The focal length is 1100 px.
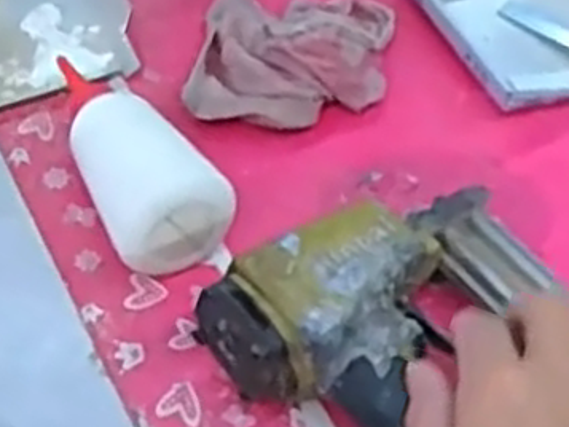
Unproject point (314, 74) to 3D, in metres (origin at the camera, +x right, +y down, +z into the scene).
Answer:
(0.017, -0.081, 0.648)

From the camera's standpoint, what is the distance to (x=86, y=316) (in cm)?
56.3

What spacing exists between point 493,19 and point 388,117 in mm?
99

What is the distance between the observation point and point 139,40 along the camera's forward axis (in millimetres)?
684

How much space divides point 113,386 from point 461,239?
0.616 ft

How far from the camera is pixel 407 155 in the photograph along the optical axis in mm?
645

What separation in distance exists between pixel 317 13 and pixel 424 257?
185mm

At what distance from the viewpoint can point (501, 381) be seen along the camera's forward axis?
1.478 ft

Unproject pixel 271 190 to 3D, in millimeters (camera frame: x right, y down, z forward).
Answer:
(-8, -13, 622)

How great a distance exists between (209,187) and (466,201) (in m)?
0.131

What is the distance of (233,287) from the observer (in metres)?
0.510

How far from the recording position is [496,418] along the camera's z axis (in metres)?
0.445

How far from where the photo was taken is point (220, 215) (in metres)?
0.567

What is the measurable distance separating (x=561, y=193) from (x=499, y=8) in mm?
136

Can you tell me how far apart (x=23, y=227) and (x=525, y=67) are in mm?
302

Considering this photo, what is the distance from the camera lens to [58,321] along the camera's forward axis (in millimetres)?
549

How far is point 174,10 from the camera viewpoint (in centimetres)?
70.4

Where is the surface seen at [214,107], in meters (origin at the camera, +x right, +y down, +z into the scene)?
(-0.041, -0.062, 0.649)
